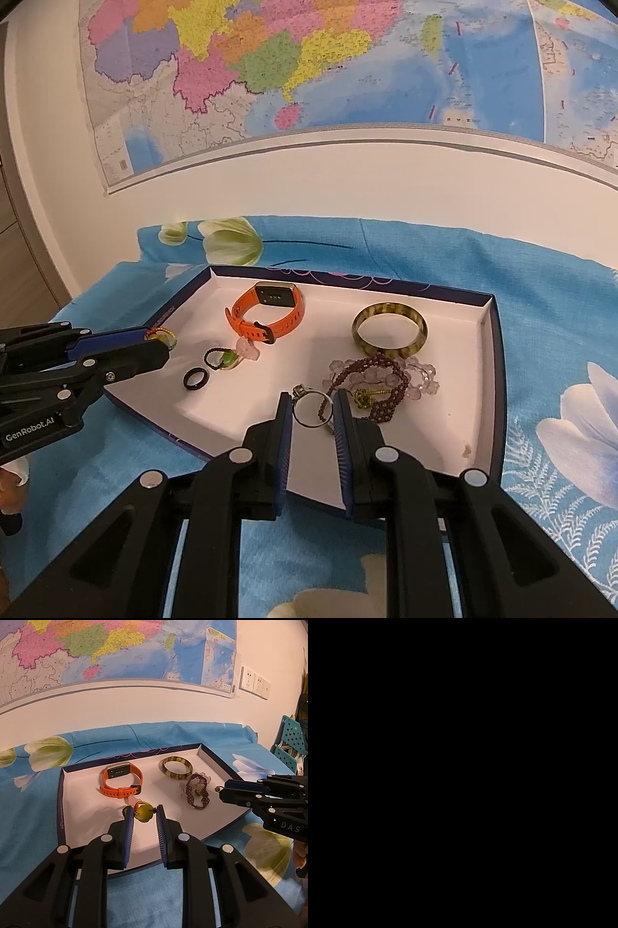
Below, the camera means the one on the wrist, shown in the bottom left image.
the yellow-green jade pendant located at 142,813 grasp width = 1.9 centimetres
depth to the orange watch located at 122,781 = 24.7 centimetres
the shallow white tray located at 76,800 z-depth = 20.7 centimetres
